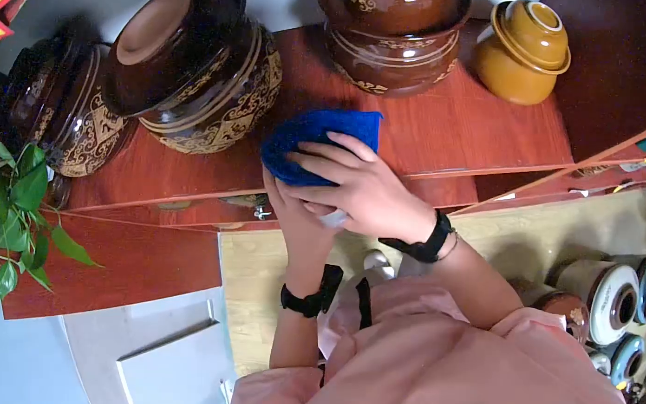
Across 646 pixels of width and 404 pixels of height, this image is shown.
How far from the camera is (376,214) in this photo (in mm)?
287

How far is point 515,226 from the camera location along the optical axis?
121.6cm

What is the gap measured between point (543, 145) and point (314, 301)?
43.5 cm

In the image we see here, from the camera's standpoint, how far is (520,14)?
0.242m

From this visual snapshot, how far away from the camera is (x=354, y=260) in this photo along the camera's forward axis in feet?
4.421

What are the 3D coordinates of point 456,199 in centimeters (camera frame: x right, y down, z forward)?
(40.9, -0.7, 81.2)

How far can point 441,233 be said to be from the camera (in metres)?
0.290

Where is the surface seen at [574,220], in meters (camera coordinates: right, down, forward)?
(1.358, 0.109, 1.102)

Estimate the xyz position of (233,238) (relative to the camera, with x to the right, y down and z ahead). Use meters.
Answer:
(-0.482, 0.195, 1.476)

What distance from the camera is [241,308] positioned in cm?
150.1

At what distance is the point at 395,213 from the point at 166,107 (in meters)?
0.250

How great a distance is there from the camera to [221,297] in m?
1.524

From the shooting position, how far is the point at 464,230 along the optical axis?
130.0 centimetres

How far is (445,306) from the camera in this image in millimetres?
429
